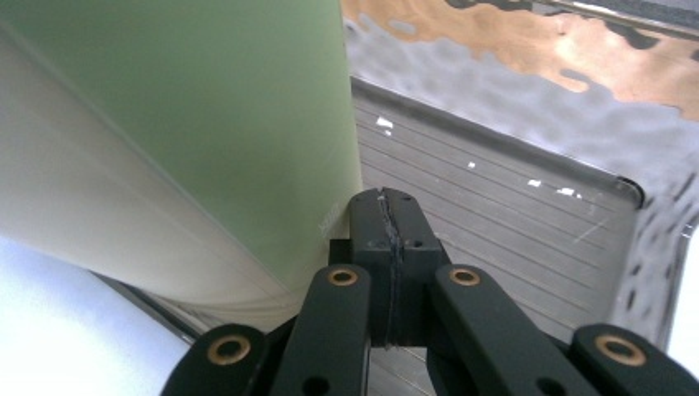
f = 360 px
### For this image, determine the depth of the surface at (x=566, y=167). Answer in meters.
0.177

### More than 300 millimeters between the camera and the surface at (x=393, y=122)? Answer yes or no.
no

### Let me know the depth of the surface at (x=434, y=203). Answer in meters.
0.175

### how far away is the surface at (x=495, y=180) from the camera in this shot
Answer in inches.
7.0

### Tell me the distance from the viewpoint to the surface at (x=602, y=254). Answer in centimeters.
15.8

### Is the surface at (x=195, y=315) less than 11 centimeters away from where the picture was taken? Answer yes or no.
no

